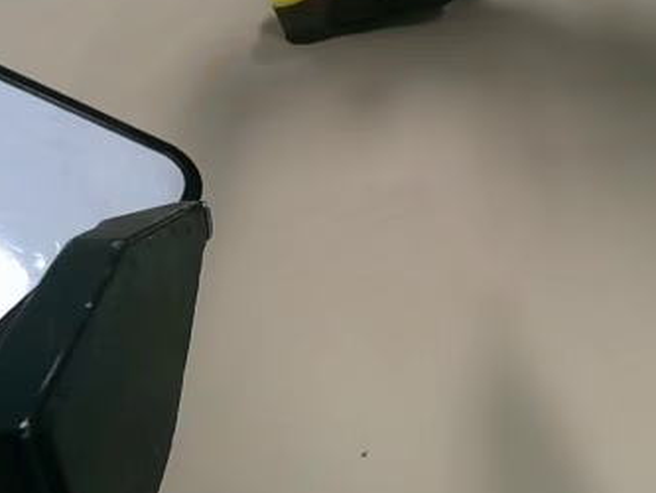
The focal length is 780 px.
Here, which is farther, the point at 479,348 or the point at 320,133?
the point at 320,133

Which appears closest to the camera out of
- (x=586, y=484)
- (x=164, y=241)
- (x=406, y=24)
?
(x=164, y=241)

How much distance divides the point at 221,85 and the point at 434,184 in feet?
0.329

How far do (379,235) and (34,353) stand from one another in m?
0.150

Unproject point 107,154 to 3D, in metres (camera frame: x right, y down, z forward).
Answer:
(-0.057, -0.024, 0.206)

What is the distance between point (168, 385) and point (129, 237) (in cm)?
1.9

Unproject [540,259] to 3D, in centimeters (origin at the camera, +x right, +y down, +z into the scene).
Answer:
(5.4, 0.4, 19.6)

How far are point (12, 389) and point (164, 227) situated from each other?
1.12 inches

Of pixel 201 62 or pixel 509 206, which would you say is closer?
pixel 509 206

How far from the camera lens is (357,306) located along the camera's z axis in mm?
194

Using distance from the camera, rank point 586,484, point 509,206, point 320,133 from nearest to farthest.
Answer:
point 586,484
point 509,206
point 320,133

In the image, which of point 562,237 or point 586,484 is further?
point 562,237

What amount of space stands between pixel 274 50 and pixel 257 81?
2.3 centimetres

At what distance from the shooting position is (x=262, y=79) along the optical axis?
0.924ft

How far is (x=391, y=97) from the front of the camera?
10.26 inches

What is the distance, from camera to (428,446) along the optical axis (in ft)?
0.538

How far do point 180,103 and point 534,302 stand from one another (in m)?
0.151

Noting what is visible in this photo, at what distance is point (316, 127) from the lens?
254 mm

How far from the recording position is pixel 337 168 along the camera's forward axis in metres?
0.236

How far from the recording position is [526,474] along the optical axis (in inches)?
6.16

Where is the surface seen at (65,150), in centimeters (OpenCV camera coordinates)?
(-6.5, -2.4, 20.0)

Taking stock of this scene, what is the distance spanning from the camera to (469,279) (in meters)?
0.195

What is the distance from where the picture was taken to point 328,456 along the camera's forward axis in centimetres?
16.6
